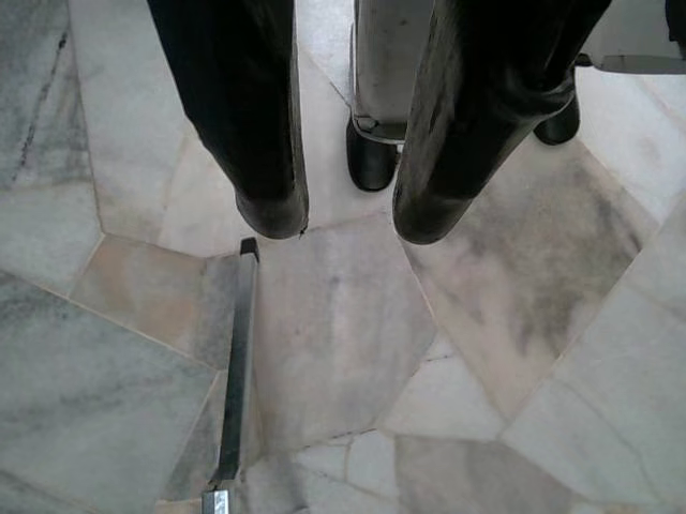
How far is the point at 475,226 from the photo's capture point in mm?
652

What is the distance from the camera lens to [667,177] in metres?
0.659

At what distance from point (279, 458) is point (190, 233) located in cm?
35.0

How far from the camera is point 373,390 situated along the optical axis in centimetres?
63.5

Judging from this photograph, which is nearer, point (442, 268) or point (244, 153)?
point (244, 153)

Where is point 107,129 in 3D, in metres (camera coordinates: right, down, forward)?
(-0.353, -0.180, 0.644)

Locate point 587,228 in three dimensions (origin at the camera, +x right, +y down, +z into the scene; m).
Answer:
(0.367, -0.031, 0.651)

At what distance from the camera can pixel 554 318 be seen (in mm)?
646

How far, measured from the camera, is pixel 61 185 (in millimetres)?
635

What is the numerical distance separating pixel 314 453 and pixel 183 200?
1.362 ft

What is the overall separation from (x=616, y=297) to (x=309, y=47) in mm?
600

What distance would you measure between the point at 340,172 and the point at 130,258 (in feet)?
1.095

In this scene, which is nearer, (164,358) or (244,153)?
(244,153)

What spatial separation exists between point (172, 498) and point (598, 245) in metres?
0.720

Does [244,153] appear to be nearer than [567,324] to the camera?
Yes

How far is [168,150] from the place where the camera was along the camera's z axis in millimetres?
646

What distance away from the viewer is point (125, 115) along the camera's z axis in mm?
647

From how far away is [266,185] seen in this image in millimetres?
72

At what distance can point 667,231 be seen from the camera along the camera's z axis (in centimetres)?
65.4

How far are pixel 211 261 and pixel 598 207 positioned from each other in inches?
22.99

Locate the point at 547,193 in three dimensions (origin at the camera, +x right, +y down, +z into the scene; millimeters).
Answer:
(306, -85, 654)
